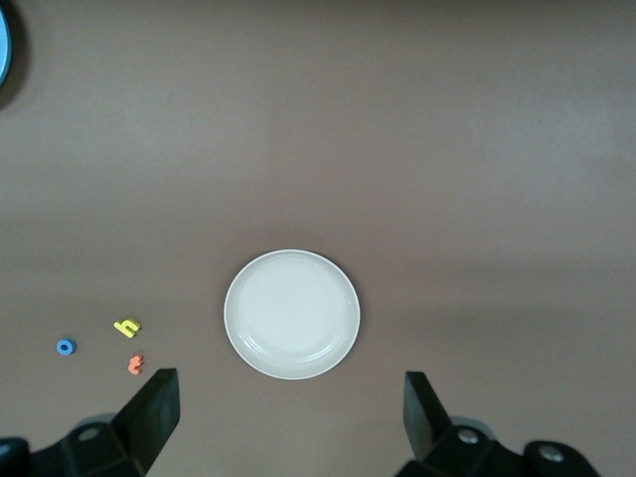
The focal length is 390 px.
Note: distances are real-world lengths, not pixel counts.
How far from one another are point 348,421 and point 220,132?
0.486 metres

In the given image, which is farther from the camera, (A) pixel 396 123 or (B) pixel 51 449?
(A) pixel 396 123

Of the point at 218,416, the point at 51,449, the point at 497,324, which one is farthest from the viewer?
the point at 218,416

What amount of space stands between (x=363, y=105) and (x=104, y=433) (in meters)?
0.508

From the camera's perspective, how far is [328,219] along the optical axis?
563 mm

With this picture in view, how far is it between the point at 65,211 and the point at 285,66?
0.391m

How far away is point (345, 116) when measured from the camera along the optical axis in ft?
1.772

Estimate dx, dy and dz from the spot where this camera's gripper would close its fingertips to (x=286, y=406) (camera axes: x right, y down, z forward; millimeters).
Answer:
(-43, 206, 447)

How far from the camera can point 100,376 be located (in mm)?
612

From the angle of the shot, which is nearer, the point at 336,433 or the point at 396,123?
the point at 396,123

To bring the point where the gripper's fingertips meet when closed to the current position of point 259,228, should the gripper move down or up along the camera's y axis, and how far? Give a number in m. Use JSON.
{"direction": "up", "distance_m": 0.077}

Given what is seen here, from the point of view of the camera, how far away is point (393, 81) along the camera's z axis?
53.1cm

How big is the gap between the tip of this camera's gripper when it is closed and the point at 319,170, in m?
0.420

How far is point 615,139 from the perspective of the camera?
535 millimetres

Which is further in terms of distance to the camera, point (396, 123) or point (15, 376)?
point (15, 376)

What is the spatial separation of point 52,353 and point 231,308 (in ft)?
1.011

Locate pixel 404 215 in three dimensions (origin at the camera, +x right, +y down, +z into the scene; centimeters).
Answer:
(12.3, -3.6, 55.9)

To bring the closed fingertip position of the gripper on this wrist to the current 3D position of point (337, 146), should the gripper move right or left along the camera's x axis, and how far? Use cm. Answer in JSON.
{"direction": "right", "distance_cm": 3.5}

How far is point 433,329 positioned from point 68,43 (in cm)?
67.1

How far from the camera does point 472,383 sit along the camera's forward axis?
59.5 cm

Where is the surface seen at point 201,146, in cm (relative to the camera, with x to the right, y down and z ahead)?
(-17.1, -13.4, 55.1)

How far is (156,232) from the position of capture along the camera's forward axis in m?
0.573

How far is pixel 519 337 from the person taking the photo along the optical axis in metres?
0.582

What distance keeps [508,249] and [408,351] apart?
212 millimetres

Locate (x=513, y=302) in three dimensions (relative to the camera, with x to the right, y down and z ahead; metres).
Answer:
(0.289, 0.094, 0.574)

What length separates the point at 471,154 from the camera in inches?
21.40

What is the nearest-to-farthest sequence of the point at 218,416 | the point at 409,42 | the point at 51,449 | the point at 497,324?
1. the point at 51,449
2. the point at 409,42
3. the point at 497,324
4. the point at 218,416
